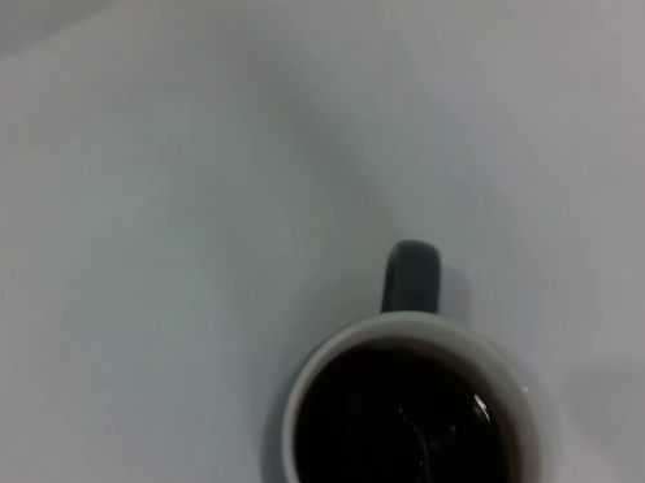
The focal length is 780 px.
Estimate how far the spot at pixel <546, 288> lies from the spot at pixel <539, 40> in the physical scene. Report lengths in inches.
Looks like 5.0 inches.
For this image, determine the depth of the spot at pixel <539, 40>. Report lengths in inches.
It's roughly 15.3 inches from the lens.
If I'm looking through this camera, how far away is the spot at pixel <454, 149>? Report lengths in inches.
Looks like 14.3 inches.
Checking: how far is the spot at pixel <134, 162> from my camera right now? Report lengths in inches.
13.8 inches.
Does the gap between the lens and the spot at pixel <381, 272> exceed 28 inches? Yes or no?
No.
Can you tell if the spot at pixel <230, 404> is more than 30 inches away from the camera? Yes or no?
No.
Checking: how far is the spot at pixel <233, 199> from my camera right now? Report lengths in inches.
13.7 inches from the camera.
